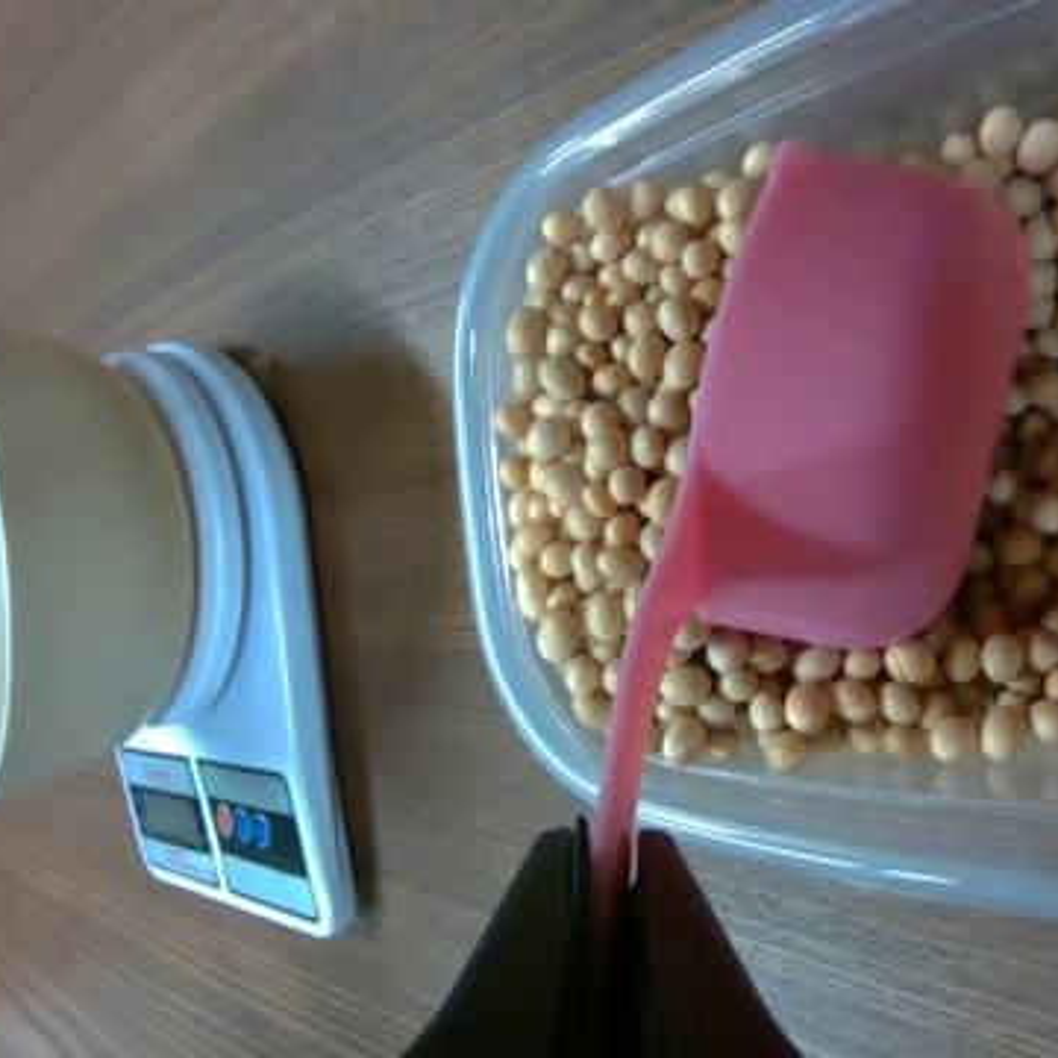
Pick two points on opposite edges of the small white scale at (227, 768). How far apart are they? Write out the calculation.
True size ≈ 21.4 cm
Edge pixels: (173, 345), (248, 910)
Size in the image = √((248 - 173)² + (910 - 345)²) = 570 px
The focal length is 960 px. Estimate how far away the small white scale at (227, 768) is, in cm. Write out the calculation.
Distance = focal length · true size / size in the image = 960 · 21.4 / 570 = 36.0 cm
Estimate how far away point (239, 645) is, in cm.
33.2
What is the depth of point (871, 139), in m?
0.143
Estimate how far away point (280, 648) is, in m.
0.321
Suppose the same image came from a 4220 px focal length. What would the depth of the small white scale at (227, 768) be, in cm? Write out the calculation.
Distance = focal length · true size / size in the image = 4220 · 21.4 / 570 = 158.4 cm
